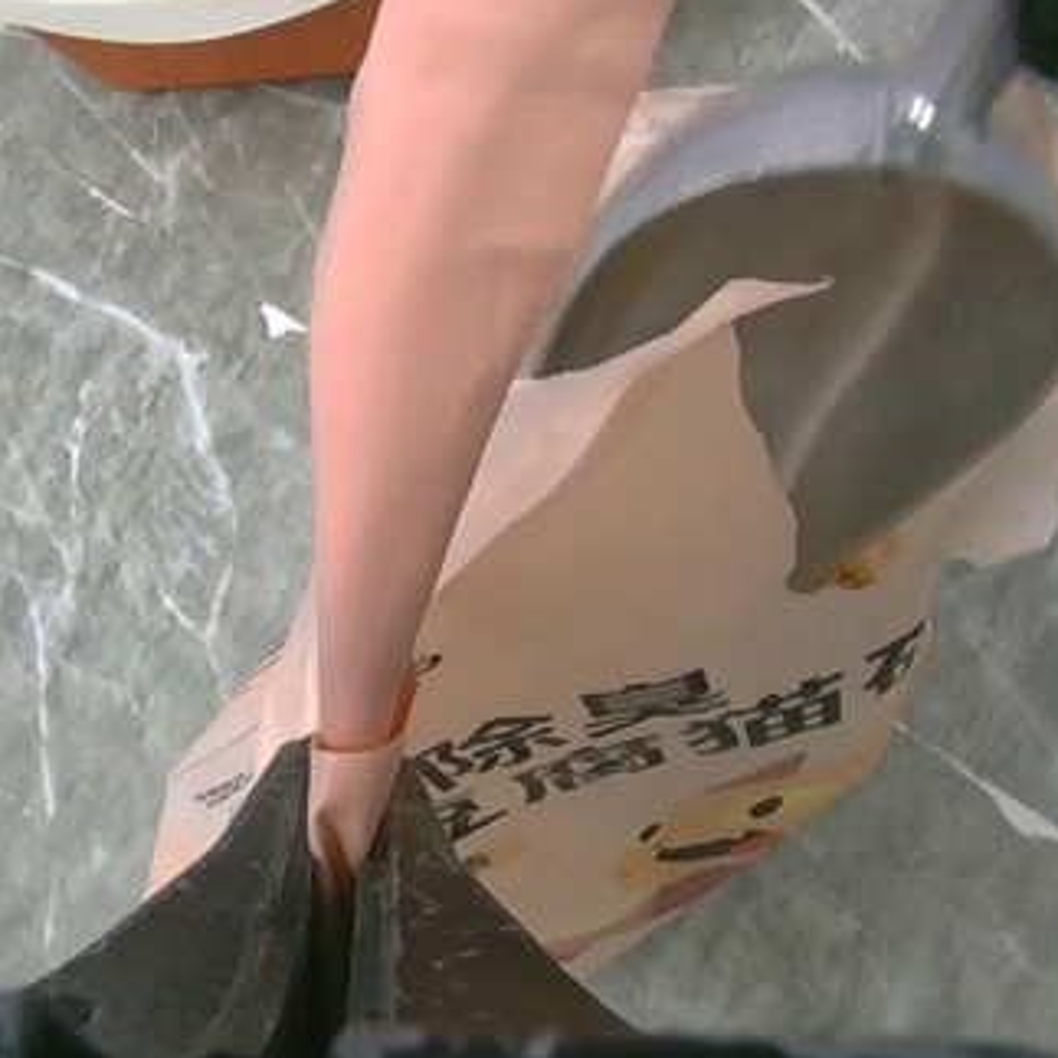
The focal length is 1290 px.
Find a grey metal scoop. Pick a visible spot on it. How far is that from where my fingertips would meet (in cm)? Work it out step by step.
Where the fingertips would meet: at (360, 776), depth ≈ 14.9 cm
Grey metal scoop: at (856, 175), depth ≈ 17.1 cm
Ahead = object depth − fingertip depth = 17.1 − 14.9 = 2.2 cm
Right of the fingertips ≈ 6.5 cm
Down from the fingertips ≈ -7.8 cm
Total distance = √(ahead² + right² + down²) = √(2.2² + 6.5² + (-7.8)²) = 10.4 cm
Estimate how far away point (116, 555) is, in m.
0.48
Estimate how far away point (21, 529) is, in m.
0.50
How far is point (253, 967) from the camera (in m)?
0.08
